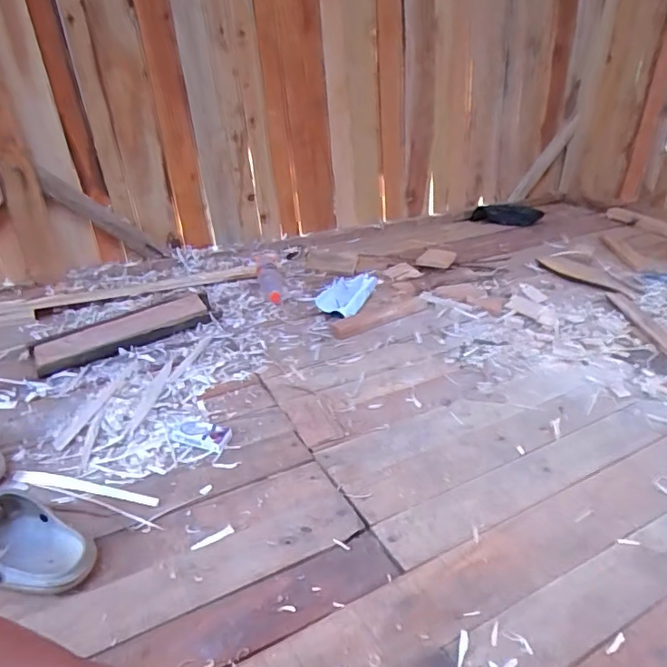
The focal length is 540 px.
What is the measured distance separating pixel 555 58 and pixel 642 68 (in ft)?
1.040

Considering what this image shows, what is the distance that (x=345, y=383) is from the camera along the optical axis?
1133mm

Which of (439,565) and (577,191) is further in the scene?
(577,191)

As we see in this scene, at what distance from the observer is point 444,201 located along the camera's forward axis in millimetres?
2057

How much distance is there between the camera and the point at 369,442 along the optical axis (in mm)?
975

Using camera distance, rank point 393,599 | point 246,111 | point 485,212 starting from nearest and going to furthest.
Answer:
1. point 393,599
2. point 246,111
3. point 485,212

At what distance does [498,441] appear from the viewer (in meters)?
0.980

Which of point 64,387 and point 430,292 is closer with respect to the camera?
point 64,387

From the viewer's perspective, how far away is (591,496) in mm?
863

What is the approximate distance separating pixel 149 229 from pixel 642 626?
58.24 inches

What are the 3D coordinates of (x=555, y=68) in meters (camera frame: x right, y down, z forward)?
(0.879, -1.047, 2.116)

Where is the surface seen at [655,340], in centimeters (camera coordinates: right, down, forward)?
(74.4, 1.6, 123.7)

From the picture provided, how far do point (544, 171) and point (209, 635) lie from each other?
83.60 inches

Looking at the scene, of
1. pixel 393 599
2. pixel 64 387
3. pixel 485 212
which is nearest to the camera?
pixel 393 599

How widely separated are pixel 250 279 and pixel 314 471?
30.33 inches

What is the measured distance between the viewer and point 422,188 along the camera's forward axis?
1975 mm

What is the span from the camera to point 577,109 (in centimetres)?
217.8

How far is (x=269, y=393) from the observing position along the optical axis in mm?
1111

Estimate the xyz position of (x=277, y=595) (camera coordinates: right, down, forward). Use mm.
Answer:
(-74, 350, 714)

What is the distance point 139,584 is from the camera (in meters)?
0.718

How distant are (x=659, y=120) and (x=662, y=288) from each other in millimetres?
850

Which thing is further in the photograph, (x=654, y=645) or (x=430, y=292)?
(x=430, y=292)

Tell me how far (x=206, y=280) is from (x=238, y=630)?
1028 millimetres
